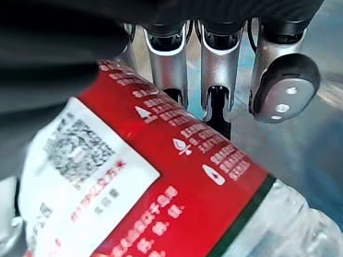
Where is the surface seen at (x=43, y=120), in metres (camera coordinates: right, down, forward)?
(-0.032, -0.002, 0.074)

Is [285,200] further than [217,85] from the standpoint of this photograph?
No

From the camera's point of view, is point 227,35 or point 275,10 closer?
point 275,10

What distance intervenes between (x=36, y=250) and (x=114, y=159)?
0.037m

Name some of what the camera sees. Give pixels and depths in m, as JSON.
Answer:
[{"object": "bottle label", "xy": [145, 214], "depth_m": 0.078}]

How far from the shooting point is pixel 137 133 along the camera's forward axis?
0.089m

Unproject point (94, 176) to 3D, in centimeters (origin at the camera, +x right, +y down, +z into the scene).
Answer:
(-2.2, 1.4, 8.3)

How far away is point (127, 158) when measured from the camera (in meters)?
0.084

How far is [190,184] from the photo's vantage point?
0.262 ft

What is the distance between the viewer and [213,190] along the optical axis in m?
0.079

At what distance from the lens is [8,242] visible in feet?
0.304

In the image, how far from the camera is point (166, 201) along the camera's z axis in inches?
3.07

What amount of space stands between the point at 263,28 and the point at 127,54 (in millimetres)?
58

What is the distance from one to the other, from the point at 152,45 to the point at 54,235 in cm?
8.1

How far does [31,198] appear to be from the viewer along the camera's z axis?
0.293 feet

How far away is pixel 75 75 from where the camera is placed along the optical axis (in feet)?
0.216

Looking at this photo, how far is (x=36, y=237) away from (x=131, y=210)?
1.30 inches
